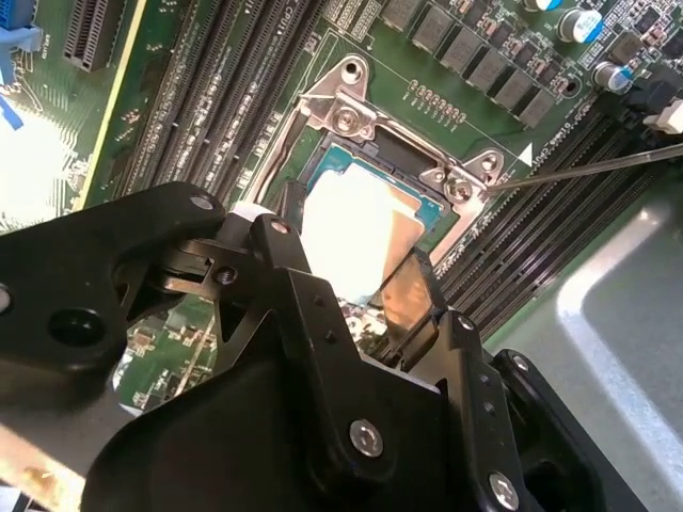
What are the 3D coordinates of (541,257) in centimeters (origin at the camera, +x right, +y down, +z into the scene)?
(7.9, 0.1, 16.6)

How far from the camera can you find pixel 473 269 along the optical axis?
0.547 ft

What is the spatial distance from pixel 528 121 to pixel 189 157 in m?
0.109

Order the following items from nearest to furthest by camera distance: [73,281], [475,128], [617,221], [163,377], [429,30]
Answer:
[73,281] → [429,30] → [475,128] → [617,221] → [163,377]

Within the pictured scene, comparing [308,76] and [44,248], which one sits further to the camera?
[308,76]

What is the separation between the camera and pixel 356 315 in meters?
0.174

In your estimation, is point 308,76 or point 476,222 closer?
point 308,76

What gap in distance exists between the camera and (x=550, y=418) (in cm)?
10.0

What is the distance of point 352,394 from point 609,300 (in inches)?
5.29

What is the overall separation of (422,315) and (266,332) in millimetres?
58

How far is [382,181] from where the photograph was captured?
0.459 feet

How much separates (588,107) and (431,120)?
0.051 meters

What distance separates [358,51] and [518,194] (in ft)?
0.246

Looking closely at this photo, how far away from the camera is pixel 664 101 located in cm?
11.9

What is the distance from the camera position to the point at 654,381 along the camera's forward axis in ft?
0.437

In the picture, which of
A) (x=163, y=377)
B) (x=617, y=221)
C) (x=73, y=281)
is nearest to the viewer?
(x=73, y=281)

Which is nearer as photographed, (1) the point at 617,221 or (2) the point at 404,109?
(2) the point at 404,109

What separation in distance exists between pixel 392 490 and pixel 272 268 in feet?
0.167

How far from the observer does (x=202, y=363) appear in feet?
0.635

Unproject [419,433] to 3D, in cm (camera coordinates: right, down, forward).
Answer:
(1.5, 3.4, 7.9)

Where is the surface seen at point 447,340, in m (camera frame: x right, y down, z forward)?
(0.028, 0.023, 0.112)

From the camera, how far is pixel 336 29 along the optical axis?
120 millimetres

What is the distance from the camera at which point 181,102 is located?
12.8 centimetres
